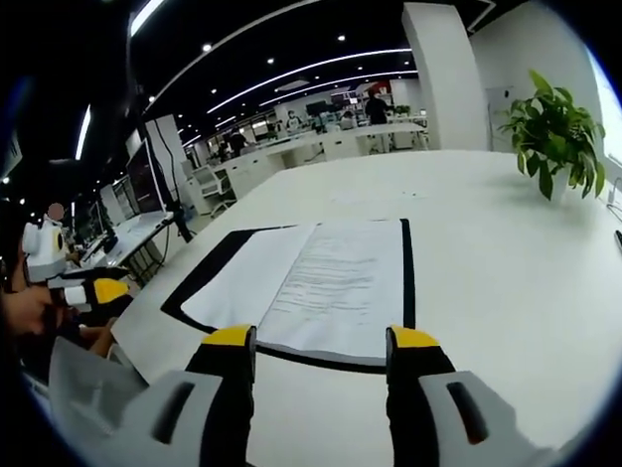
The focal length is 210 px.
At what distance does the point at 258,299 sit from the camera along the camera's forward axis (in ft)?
1.016

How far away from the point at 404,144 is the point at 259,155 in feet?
10.780

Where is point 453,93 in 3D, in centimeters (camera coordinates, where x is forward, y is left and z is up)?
(166.4, -169.3, 171.0)

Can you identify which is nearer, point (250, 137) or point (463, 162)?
point (463, 162)

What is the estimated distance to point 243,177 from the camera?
2745mm

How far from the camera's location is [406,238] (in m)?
0.351

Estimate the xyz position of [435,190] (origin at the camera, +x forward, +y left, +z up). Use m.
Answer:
(0.494, -0.340, 0.121)

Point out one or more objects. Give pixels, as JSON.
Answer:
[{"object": "potted plant", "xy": [550, 130]}]

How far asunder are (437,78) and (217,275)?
112.40 inches

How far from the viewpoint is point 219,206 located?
324.9cm

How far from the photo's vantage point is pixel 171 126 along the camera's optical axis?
370.4 cm

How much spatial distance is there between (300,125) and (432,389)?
611.2 cm

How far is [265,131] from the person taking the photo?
18.205 feet

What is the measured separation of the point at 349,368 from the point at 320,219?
1.215 feet

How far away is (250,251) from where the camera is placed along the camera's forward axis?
1.508 feet

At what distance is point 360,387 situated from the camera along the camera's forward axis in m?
0.167

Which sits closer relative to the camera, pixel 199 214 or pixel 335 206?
pixel 335 206

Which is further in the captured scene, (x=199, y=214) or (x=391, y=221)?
(x=199, y=214)
